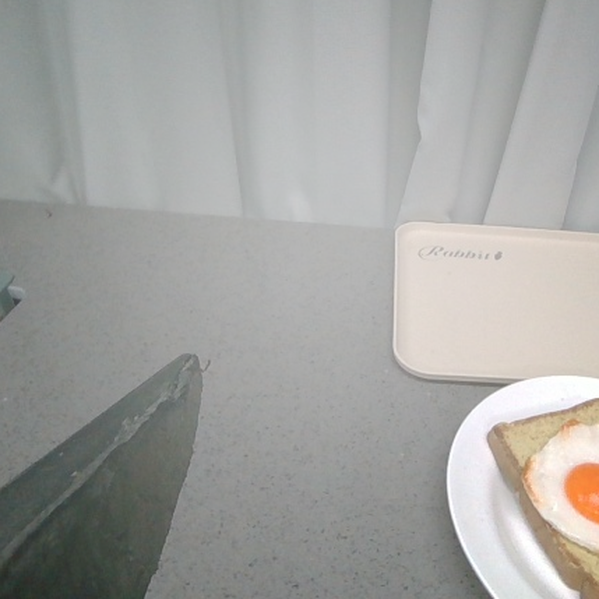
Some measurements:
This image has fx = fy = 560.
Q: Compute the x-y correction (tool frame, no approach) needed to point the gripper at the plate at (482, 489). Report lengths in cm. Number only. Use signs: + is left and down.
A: -6.1, +24.5
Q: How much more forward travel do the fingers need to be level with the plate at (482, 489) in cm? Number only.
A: 17.0
